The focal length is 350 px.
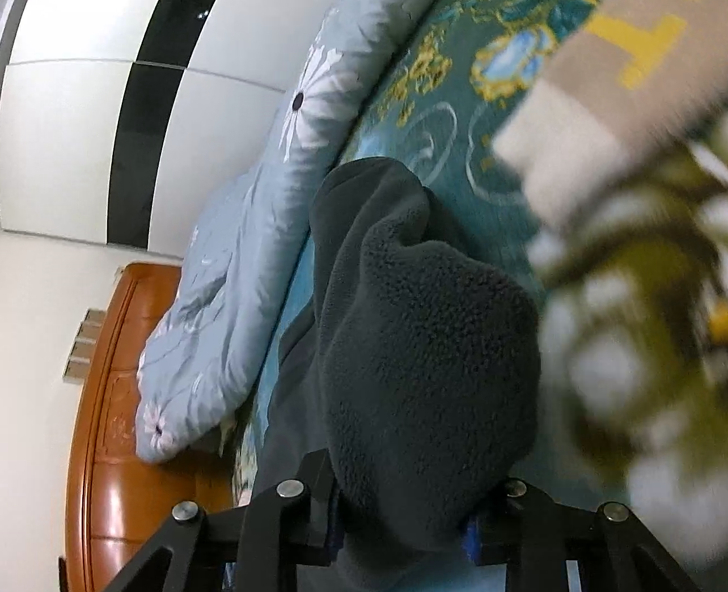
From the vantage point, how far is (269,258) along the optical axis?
1.753 ft

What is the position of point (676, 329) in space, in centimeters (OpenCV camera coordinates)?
(9.8, 0.8, 7.6)

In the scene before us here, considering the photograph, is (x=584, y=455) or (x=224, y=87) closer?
(x=584, y=455)

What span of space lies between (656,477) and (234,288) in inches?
30.09

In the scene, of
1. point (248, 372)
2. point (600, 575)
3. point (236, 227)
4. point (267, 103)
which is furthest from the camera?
point (267, 103)

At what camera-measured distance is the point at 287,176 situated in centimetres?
46.0

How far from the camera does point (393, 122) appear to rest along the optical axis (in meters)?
0.318

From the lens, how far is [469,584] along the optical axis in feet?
0.392

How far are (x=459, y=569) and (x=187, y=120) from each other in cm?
178.9

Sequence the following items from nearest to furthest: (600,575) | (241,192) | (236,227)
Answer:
(600,575) < (236,227) < (241,192)

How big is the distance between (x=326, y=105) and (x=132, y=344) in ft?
4.107

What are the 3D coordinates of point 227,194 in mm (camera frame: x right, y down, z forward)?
(-549, -411, 1281)

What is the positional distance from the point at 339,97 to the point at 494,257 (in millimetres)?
326

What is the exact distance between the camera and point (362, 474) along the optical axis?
0.275 feet

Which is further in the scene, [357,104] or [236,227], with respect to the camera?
[236,227]

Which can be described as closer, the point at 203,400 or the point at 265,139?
the point at 203,400

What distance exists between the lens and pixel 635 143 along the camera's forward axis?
0.086 m

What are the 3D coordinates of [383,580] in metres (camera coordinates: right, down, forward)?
(0.005, 0.108, 0.100)

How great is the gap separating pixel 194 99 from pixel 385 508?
1739mm

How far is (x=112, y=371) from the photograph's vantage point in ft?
3.464

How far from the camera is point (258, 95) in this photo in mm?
1359

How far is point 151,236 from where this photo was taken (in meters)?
1.673

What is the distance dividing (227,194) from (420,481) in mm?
1416
